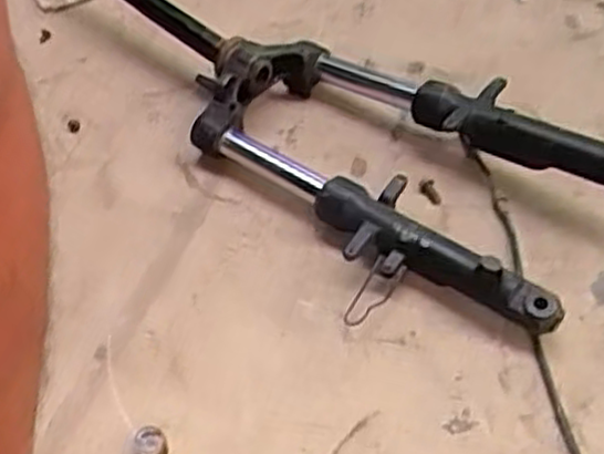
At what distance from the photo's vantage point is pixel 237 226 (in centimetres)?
74.0

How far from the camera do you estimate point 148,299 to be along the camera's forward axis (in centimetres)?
70.1

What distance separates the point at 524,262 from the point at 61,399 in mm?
403

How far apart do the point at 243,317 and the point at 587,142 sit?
0.32 metres

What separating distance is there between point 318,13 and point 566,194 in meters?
0.35

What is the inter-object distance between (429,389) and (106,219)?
335 mm

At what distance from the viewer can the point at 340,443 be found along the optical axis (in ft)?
2.00

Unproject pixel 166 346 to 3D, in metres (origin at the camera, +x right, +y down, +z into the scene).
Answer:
(-0.111, 0.097, 0.667)

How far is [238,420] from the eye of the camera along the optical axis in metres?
0.62

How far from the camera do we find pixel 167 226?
2.467ft

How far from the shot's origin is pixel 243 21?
100.7cm

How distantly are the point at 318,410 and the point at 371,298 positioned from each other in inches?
4.35

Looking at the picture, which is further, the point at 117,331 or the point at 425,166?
the point at 425,166

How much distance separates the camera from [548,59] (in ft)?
3.14

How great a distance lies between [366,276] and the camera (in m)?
0.70

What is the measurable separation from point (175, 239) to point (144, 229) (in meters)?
0.03

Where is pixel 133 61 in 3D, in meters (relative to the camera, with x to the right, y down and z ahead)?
(-0.188, -0.185, 0.909)

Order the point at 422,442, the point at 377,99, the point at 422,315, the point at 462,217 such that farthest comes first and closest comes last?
the point at 377,99 → the point at 462,217 → the point at 422,315 → the point at 422,442

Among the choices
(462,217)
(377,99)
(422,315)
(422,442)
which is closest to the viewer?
(422,442)

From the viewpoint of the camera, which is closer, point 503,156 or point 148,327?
point 148,327

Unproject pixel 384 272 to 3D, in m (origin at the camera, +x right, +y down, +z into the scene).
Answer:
(0.068, 0.038, 0.691)

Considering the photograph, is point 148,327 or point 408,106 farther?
point 408,106

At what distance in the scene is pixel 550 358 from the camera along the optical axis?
64.3cm
